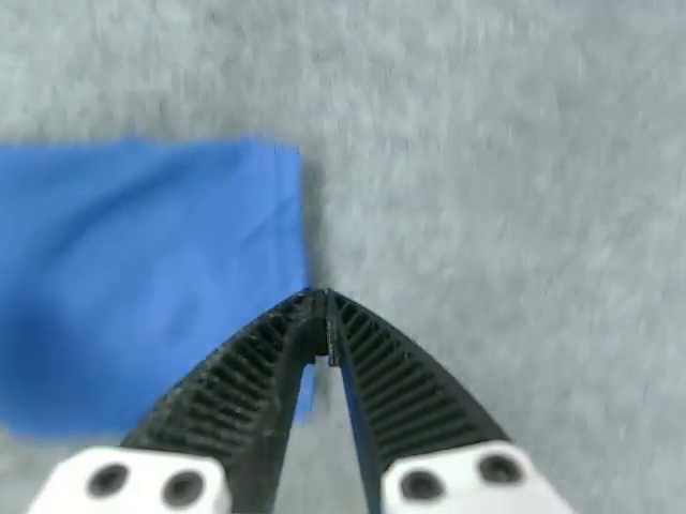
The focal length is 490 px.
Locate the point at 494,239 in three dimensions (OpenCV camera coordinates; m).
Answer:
(0.091, -0.006, 0.281)

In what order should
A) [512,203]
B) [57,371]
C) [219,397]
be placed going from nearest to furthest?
[219,397]
[57,371]
[512,203]

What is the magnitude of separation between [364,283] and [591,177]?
14.8 centimetres

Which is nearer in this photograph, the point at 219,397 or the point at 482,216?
the point at 219,397

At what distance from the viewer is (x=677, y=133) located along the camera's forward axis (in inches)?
11.53

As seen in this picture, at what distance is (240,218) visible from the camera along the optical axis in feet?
0.841

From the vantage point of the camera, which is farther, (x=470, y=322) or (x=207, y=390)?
(x=470, y=322)

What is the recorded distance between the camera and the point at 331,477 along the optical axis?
282 mm

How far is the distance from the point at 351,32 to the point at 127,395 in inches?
8.92

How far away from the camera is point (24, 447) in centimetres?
25.7

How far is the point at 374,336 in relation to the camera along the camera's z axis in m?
0.113

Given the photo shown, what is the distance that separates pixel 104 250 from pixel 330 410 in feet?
0.492

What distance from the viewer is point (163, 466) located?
0.075 meters

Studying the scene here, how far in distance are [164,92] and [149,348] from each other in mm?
134

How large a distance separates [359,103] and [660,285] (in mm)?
215

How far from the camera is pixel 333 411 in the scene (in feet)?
0.913

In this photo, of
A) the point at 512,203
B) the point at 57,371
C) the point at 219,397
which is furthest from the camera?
the point at 512,203

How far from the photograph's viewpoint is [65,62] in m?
0.243

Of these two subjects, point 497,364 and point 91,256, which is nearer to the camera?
point 91,256

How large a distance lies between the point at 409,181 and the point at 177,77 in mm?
134

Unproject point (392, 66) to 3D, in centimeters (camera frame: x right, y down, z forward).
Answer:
(3.0, -10.0, 26.6)

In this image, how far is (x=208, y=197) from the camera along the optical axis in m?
0.252

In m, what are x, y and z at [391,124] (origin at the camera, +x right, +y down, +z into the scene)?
(0.030, -0.069, 0.269)
